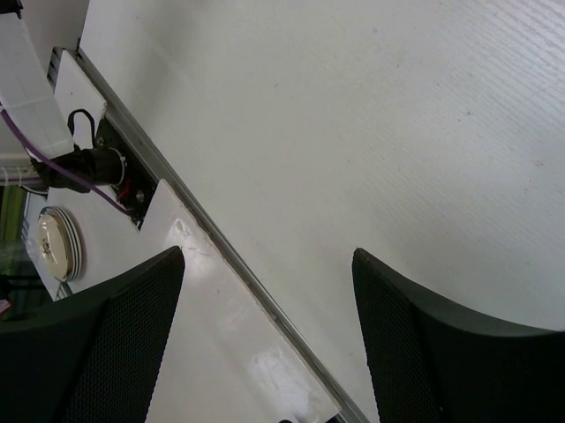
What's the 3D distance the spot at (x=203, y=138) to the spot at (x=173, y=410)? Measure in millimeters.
485
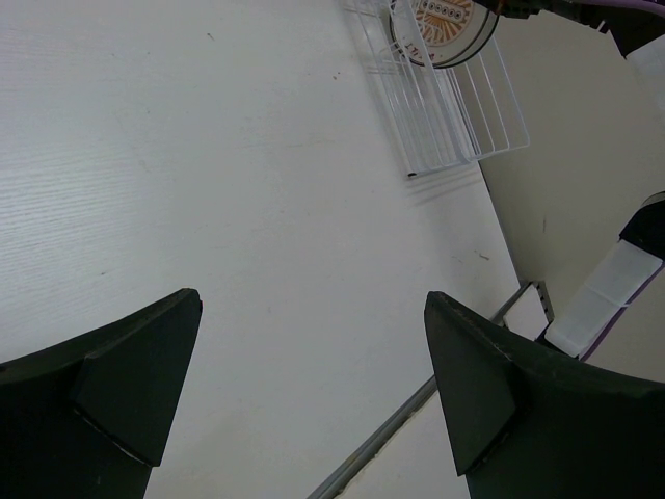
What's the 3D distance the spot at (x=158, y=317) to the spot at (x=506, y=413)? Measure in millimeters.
92
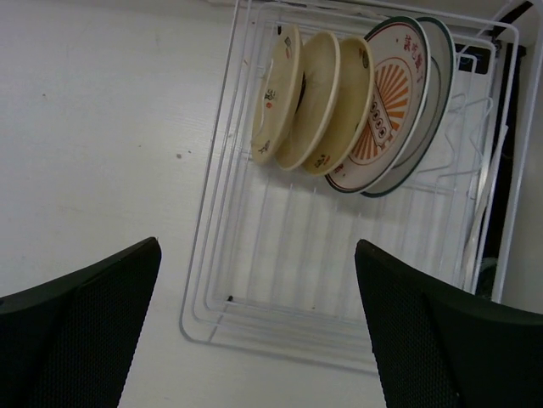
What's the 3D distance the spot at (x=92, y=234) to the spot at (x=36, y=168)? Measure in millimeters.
121
